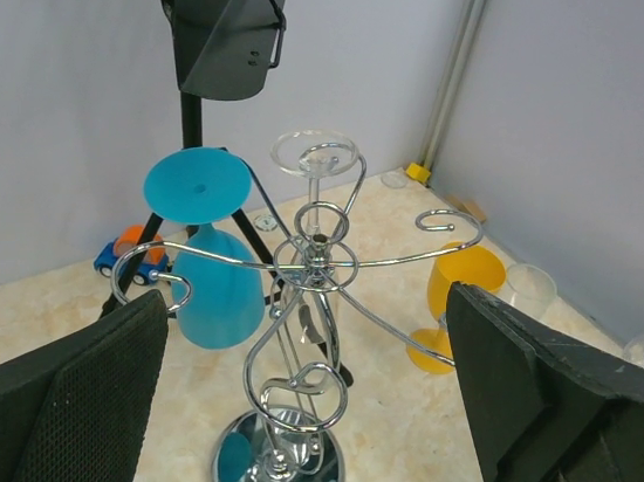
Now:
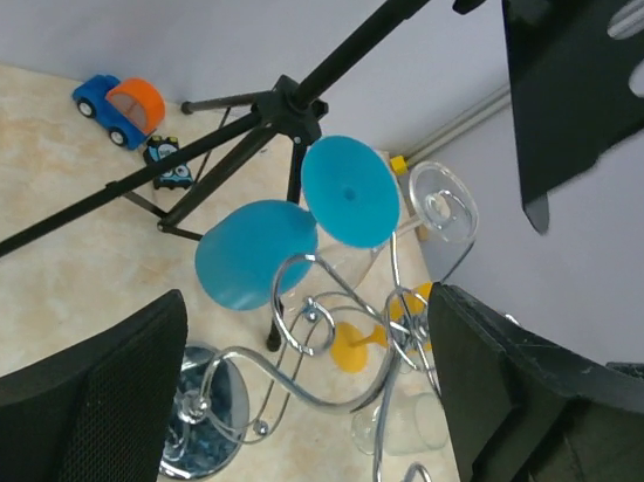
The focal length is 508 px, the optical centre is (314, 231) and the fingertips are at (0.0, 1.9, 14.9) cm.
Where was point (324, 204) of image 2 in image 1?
[173, 205]
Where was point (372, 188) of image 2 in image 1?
[218, 175]
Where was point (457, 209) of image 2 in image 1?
[336, 151]
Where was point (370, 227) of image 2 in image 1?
[224, 202]
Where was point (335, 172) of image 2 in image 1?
[179, 179]
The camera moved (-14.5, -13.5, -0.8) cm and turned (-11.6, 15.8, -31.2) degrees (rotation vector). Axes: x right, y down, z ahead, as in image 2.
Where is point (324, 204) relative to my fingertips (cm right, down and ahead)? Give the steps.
Same point in image 1: (173, 205)
Lens distortion: small
With the camera's turn undone = (173, 205) rotated by (11.6, -15.8, 31.2) degrees = (73, -30)
Parallax in x = 73 − 324 = -251 px
Pixels from centre = 73 − 314 = -241 px
Depth = (focal length × move right − pixels from centre × move ahead) ÷ parallax = (508 × (-14.5) − (-241) × (-0.8)) ÷ (-251) = (-7366 − 192.8) ÷ (-251) = -7558.8 ÷ (-251) = 30.1 cm
Right of the camera = (x − centre x) × depth ÷ focal length = (324 − 314) × 30.1 ÷ 508 = 0.6 cm
Down from the camera = (y − centre y) × depth ÷ focal length = (204 − 231) × 30.1 ÷ 508 = -1.6 cm
Offset = (right, down, depth) − fingertips = (0.6, -1.6, 30.1) − (0.0, 1.9, 14.9) = (0.6, -3.5, 15.2) cm
Would the fingertips close on that exact spot? no
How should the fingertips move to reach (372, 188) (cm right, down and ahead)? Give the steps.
Same point in image 1: (218, 175)
Lens distortion: small
With the camera's turn undone = (218, 175) rotated by (11.6, -15.8, 31.2) degrees = (139, -28)
Parallax in x = 139 − 372 = -233 px
Pixels from centre = 139 − 314 = -175 px
Depth = (focal length × move right − pixels from centre × move ahead) ÷ parallax = (508 × (-14.5) − (-175) × (-0.8)) ÷ (-233) = (-7366 − 140) ÷ (-233) = -7506 ÷ (-233) = 32.2 cm
Right of the camera = (x − centre x) × depth ÷ focal length = (372 − 314) × 32.2 ÷ 508 = 3.7 cm
Down from the camera = (y − centre y) × depth ÷ focal length = (188 − 231) × 32.2 ÷ 508 = -2.7 cm
Offset = (right, down, depth) − fingertips = (3.7, -2.7, 32.2) − (0.0, 1.9, 14.9) = (3.7, -4.6, 17.3) cm
Would the fingertips close on that exact spot? no
